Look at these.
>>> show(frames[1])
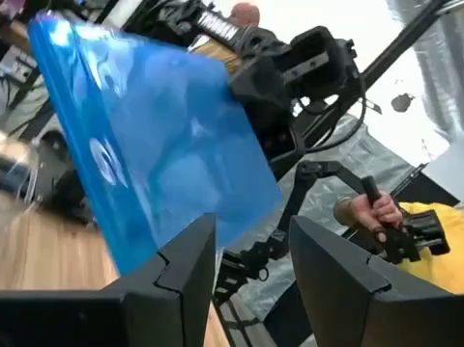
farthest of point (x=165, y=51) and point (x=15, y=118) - point (x=15, y=118)
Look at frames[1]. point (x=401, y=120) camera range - 3.404 m
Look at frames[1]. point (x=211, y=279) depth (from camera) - 0.090 m
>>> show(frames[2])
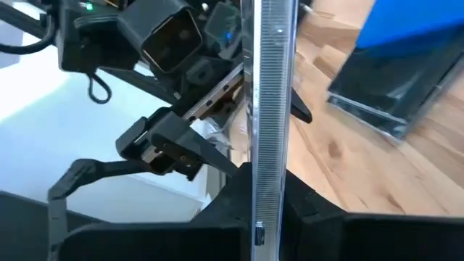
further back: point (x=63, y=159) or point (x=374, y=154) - point (x=63, y=159)
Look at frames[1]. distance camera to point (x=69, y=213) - 0.598 m
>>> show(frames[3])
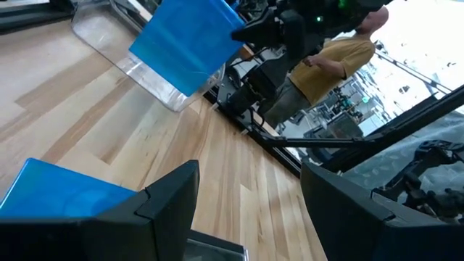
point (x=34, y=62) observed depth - 0.288 m
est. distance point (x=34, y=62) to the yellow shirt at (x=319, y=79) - 1.744 m
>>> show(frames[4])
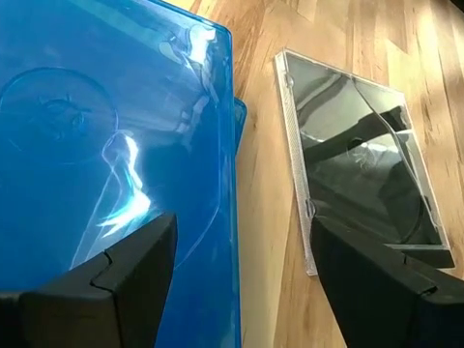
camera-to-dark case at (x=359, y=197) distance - 0.201 m
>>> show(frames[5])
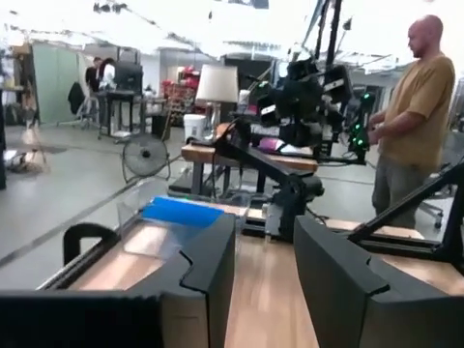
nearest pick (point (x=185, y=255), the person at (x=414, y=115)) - point (x=185, y=255)
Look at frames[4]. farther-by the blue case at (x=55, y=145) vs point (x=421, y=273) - 0.049 m
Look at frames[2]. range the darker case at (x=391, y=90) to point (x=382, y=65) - 0.045 m
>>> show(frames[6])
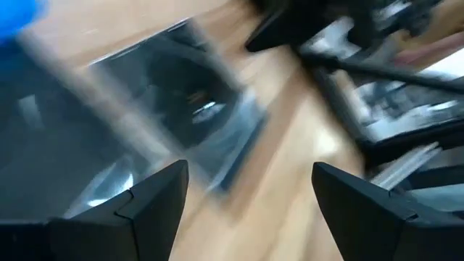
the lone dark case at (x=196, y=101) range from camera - 0.231 m
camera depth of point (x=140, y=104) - 0.188 m
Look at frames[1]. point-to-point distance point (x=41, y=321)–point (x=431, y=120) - 3.923 m
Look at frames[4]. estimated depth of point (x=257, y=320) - 0.141 m
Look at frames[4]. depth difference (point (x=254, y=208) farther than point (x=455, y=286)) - 0.099 m
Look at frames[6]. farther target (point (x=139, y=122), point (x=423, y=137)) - point (x=423, y=137)
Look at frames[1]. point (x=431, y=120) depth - 3.284 m
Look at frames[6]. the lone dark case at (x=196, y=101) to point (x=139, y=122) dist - 0.064 m
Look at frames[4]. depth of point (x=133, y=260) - 0.069 m
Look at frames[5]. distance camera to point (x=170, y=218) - 0.577 m
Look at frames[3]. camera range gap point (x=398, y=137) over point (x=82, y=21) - 0.231 m
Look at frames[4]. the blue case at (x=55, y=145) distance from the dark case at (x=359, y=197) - 0.173 m
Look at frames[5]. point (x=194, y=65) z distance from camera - 5.391 m
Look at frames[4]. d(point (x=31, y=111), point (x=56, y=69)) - 0.023 m
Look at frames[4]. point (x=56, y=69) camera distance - 0.128 m
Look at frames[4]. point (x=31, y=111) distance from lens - 0.117 m
